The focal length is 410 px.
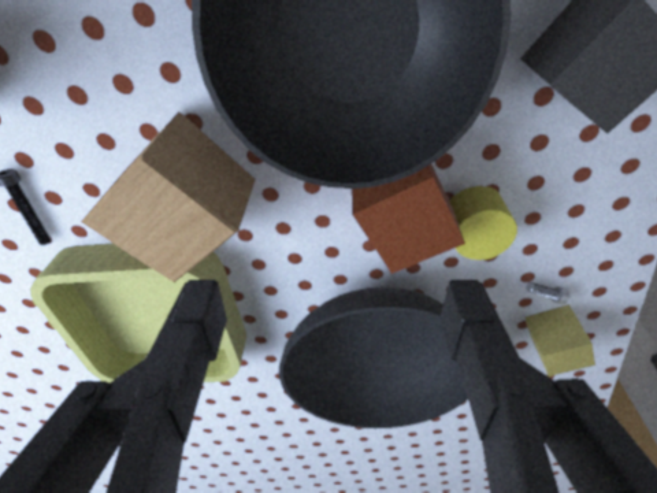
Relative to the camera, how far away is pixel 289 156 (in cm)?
20.6

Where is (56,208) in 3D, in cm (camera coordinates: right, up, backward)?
(-17.7, 2.5, -27.4)

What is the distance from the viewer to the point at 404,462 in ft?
1.624

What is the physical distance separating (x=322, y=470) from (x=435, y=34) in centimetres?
50.0

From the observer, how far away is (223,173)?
230mm

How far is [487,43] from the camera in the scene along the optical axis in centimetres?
17.0

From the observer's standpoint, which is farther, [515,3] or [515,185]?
[515,185]

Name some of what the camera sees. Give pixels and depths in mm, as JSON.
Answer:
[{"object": "bolt", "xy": [552, 292], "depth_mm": 298}, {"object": "cube", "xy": [174, 200], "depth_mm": 200}, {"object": "cylinder", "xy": [483, 222], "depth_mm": 237}, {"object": "bowl", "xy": [349, 80], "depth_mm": 213}, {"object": "tray", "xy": [125, 308], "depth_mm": 329}, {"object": "block", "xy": [407, 219], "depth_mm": 216}]

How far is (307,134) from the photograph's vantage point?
214mm

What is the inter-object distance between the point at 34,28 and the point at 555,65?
0.247 m

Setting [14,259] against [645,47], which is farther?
[14,259]

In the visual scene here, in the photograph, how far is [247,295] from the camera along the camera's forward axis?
1.050 ft

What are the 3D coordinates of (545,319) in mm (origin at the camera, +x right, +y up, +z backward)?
(171, -58, -318)

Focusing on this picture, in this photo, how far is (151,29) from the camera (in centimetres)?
20.5

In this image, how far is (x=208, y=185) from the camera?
0.699ft

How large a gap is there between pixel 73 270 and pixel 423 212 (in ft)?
0.737

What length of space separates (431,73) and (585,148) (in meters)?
0.110

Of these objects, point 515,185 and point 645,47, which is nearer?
point 645,47
